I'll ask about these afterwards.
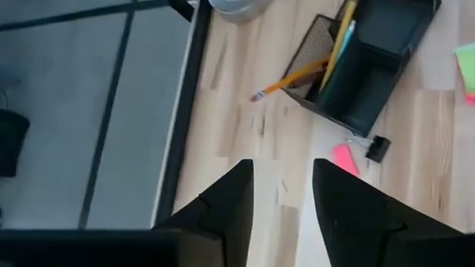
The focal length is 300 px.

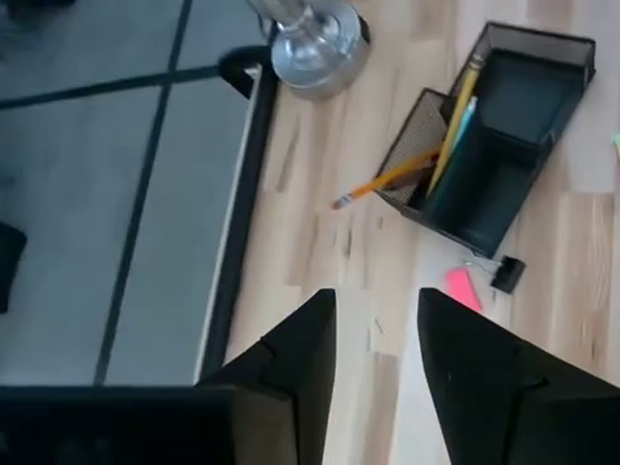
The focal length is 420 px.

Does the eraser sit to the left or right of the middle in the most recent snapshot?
right
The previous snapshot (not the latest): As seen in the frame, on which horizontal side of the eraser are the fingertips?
left
